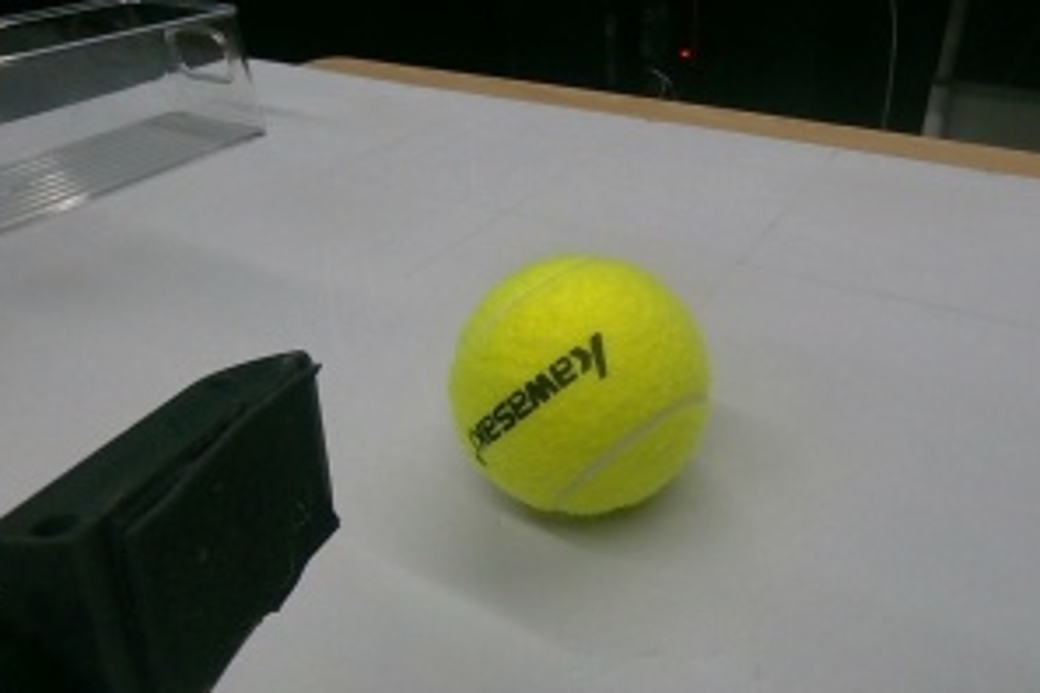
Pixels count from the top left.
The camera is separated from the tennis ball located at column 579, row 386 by 6.5 in.
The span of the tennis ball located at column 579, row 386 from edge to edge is 2.4 in.
